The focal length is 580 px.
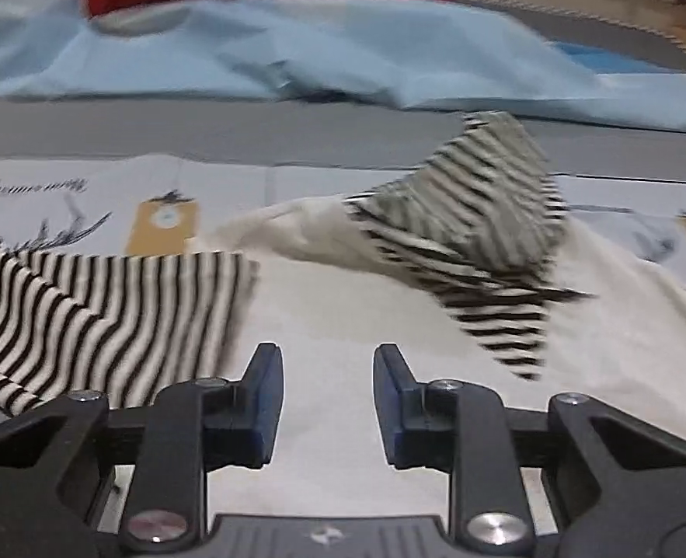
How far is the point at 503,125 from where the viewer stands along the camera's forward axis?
2.012 ft

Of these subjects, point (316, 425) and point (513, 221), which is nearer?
point (316, 425)

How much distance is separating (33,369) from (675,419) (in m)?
0.482

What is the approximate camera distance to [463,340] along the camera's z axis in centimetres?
46.1

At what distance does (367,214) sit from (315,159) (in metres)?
0.189

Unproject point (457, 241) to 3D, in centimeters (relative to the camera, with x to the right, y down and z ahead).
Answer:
(9.9, -3.2, 48.8)

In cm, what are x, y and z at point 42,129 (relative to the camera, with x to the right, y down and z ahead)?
(-38.3, -18.2, 64.3)

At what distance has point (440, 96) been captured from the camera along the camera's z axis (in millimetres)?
773

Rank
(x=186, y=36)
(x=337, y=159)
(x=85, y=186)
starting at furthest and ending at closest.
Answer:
1. (x=186, y=36)
2. (x=337, y=159)
3. (x=85, y=186)

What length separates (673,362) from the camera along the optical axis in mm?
448

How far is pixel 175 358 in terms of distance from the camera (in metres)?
0.391

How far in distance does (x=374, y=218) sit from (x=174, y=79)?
1.425 feet

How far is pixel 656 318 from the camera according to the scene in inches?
19.40

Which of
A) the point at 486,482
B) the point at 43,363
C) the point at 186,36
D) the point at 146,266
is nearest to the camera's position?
the point at 486,482

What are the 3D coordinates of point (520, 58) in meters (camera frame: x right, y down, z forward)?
(0.269, -0.325, 0.788)

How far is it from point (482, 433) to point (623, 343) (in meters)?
0.443

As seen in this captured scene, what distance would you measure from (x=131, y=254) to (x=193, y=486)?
1.505ft

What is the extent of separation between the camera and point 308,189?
60.0cm

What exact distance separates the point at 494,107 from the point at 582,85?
0.201m

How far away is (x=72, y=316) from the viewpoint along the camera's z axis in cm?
39.0

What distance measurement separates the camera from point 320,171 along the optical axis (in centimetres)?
63.1

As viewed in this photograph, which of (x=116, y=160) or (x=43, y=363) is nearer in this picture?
(x=43, y=363)

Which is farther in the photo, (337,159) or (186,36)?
(186,36)
